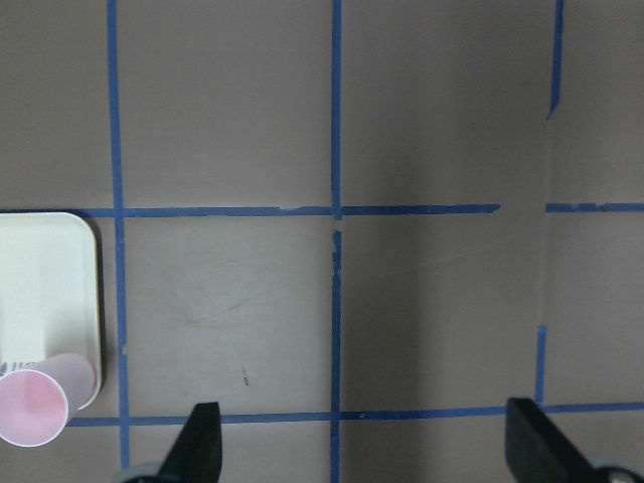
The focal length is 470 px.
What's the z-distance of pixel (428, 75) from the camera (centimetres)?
52.0 cm.
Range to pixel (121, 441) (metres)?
0.517 m.
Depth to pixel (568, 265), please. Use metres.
0.525 m.
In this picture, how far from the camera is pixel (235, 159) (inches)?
19.7 in.
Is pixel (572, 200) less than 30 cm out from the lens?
No.
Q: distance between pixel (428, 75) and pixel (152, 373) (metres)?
0.451 m.
